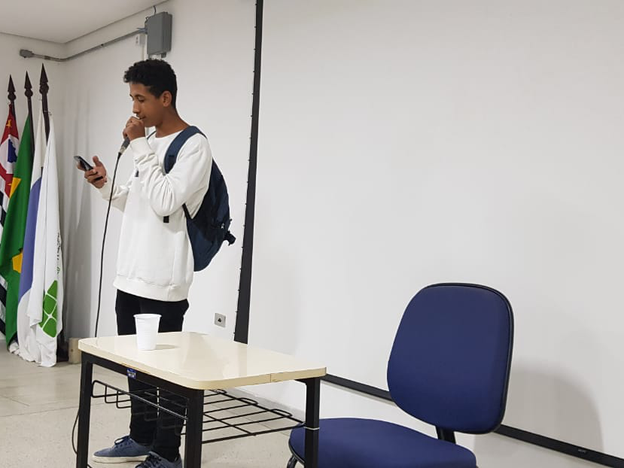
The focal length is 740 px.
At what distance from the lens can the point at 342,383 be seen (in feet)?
10.6

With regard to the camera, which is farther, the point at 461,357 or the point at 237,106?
the point at 237,106

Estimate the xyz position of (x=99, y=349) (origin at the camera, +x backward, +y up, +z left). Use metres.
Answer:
(-1.97, -0.31, 0.58)

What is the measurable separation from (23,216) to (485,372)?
3.99m

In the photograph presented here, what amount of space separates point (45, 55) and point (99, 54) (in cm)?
63

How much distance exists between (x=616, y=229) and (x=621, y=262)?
10 cm

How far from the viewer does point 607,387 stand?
93.3 inches

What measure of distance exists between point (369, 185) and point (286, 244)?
0.63 m

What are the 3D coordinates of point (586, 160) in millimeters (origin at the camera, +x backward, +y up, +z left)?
(-2445, 237, -882)

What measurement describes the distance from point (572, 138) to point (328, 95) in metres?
1.23

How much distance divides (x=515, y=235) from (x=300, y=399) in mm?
1435

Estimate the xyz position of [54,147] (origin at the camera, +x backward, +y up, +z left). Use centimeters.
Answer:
(-500, 60, 179)

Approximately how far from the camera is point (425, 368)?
2.23 meters

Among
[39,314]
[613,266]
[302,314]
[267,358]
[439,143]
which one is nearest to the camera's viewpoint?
[267,358]

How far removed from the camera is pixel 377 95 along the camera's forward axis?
124 inches

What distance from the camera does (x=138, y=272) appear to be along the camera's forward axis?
2.65 meters

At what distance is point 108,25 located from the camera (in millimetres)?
5090

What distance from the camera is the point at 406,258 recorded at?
2986mm

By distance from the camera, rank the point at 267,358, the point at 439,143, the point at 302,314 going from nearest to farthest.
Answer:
1. the point at 267,358
2. the point at 439,143
3. the point at 302,314

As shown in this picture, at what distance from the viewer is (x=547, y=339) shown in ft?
8.29

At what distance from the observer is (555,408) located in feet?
8.21

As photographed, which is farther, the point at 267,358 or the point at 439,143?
the point at 439,143

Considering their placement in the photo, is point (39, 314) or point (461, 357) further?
point (39, 314)
